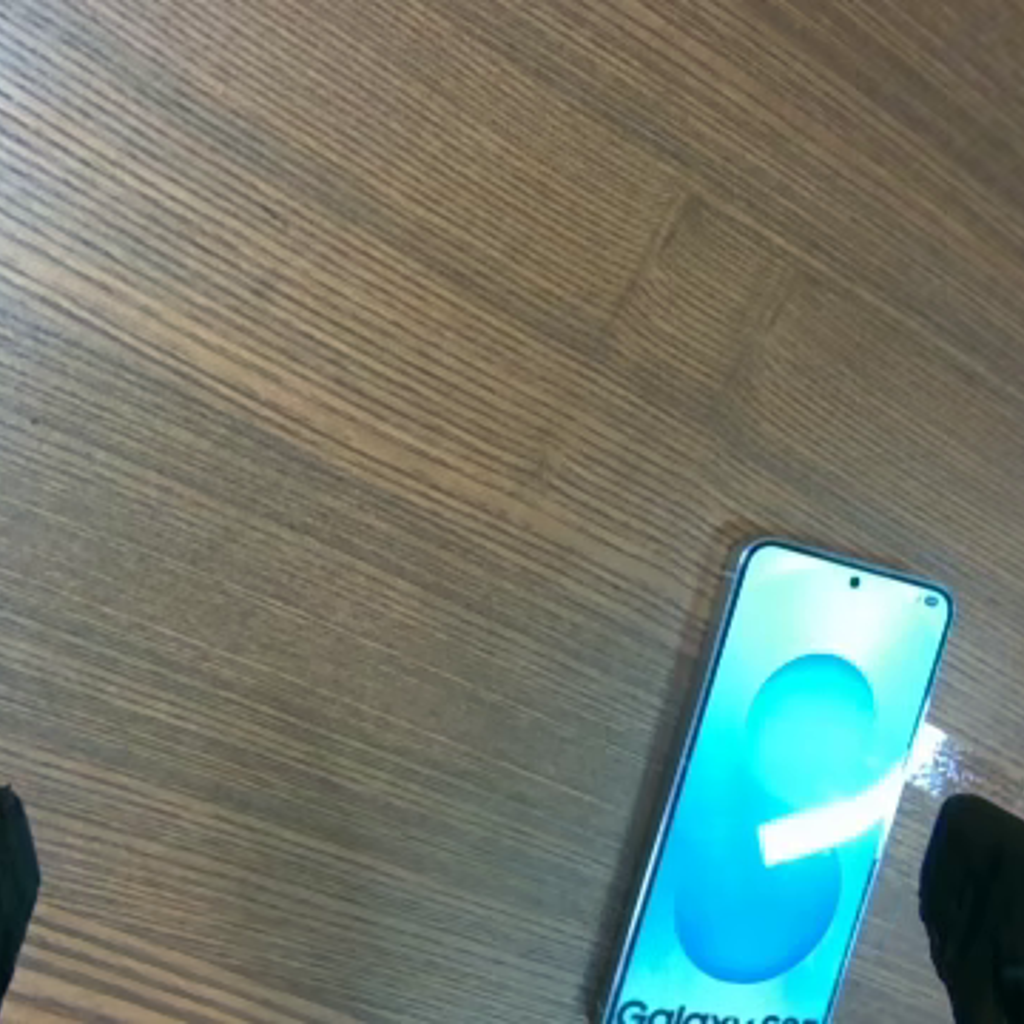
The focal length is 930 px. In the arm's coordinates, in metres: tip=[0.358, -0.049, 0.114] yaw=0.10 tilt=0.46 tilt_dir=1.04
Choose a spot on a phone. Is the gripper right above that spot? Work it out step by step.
Phone: pixel (766, 849)
Spot straight below the gripper: (336, 606)
Offset right in the image ≈ 0.115 m
Offset up in the image ≈ -0.071 m
Image right, in the arm's axes = (cos(yaw), sin(yaw)) = (cos(0.10), sin(0.10)) = (0.995, 0.100)
Image up, in the arm's axes = (-sin(yaw), cos(yaw)) = (-0.100, 0.995)
Move = offset right × image right + offset up × image up = 0.115 × (0.995, 0.100) + (-0.071) × (-0.100, 0.995) = (0.122, -0.059) m
New position = tip + move = (0.358, -0.049) + (0.122, -0.059) = (0.480, -0.108) m
Length of the move = √(0.122² + (-0.059)²) = 0.136 m
Lined up (within 0.02 m)? 0.136 ≥ 0.02, so no
